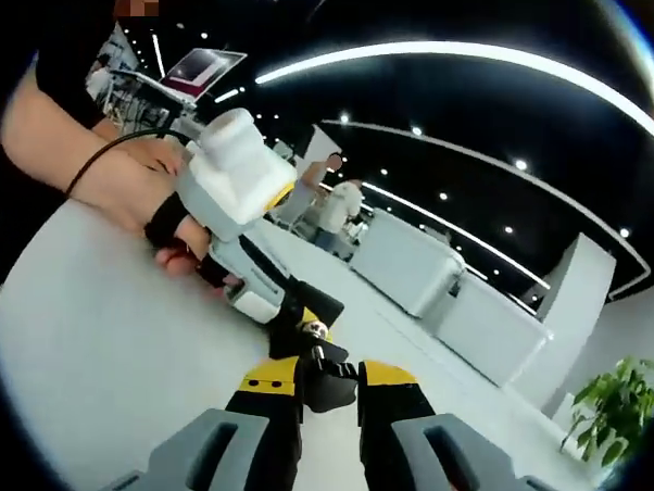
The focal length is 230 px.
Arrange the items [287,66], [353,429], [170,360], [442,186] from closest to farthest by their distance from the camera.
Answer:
[170,360]
[353,429]
[287,66]
[442,186]

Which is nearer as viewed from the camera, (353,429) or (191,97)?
(353,429)

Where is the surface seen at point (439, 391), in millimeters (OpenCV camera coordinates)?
(168, 220, 265)

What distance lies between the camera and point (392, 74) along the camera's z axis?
7.529 feet

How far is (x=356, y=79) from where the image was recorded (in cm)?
275.8

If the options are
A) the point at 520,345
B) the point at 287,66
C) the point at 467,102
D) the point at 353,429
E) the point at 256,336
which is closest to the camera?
the point at 353,429

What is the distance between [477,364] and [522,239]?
165.93 inches

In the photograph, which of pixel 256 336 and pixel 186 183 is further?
pixel 256 336

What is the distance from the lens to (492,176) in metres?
2.744

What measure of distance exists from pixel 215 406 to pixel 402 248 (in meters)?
0.828

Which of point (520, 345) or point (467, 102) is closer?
point (520, 345)

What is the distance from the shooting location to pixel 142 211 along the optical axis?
127 mm

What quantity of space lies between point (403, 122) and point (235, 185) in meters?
3.743

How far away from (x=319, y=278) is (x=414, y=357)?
0.252 metres

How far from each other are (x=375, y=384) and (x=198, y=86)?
0.831 meters

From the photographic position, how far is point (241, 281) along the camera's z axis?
0.156m

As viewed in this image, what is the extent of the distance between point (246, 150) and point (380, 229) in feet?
2.751

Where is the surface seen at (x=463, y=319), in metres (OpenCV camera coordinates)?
(0.446, 0.243, 0.630)

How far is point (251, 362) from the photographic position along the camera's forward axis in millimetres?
136

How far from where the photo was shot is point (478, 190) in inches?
128.88

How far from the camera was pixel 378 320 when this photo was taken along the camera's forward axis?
45.2cm

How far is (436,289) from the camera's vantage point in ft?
2.446

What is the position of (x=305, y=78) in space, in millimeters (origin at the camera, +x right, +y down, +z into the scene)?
(-392, -2921, 3238)
